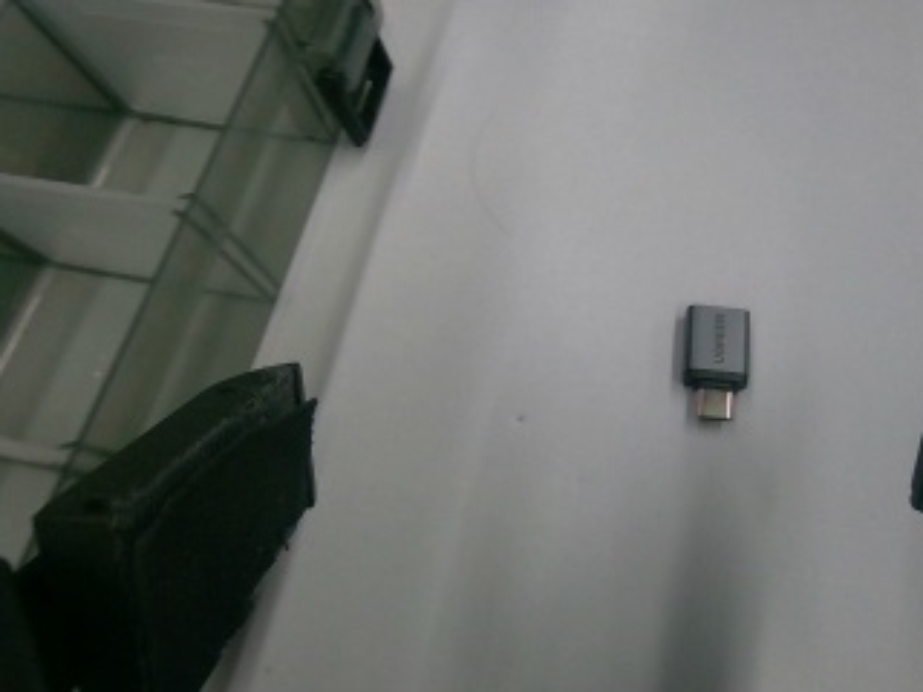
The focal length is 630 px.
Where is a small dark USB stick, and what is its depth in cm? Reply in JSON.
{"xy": [716, 324], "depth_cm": 14.6}
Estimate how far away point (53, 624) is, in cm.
5.4
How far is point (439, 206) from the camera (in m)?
0.167
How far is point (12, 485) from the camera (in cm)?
14.1
